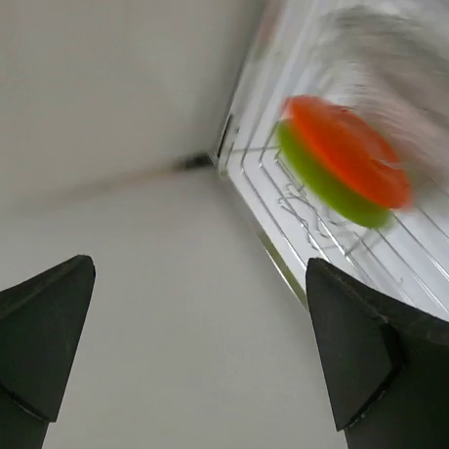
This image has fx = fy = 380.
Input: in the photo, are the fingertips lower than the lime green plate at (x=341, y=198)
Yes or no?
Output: Yes
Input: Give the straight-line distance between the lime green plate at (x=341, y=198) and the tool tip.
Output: 21.6 cm
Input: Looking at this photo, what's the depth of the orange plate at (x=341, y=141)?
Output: 32.3 cm
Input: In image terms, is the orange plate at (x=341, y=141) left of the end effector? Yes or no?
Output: No
